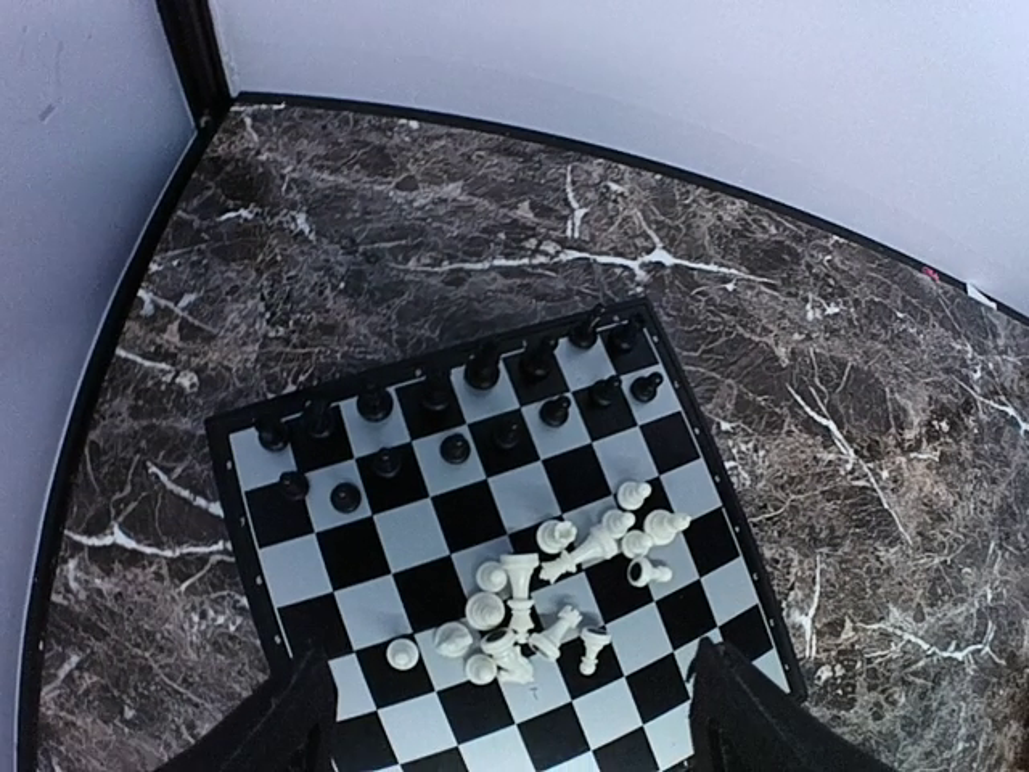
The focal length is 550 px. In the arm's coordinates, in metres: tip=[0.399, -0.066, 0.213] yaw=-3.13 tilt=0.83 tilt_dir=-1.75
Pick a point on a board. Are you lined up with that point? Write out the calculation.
Board: at (323, 563)
Going straight down, the gripper lands at: (440, 633)
Error right in the picture ≈ -0.060 m
Error up in the picture ≈ 0.033 m
Picture right, in the arm's axes = (cos(yaw), sin(yaw)) = (cos(-3.13), sin(-3.13)) = (-1.000, -0.012)
Picture up, in the arm's axes = (-sin(yaw), cos(yaw)) = (0.012, -1.000)
Move = error right × picture right + error up × picture up = -0.060 × (-1.000, -0.012) + 0.033 × (0.012, -1.000) = (0.060, -0.032) m
Goal = tip + move = (0.399, -0.066) + (0.060, -0.032) = (0.459, -0.098) m
Distance to move = √(0.060² + (-0.032)²) = 0.068 m
Lined up (within 0.02 m)? 0.068 ≥ 0.02, so no
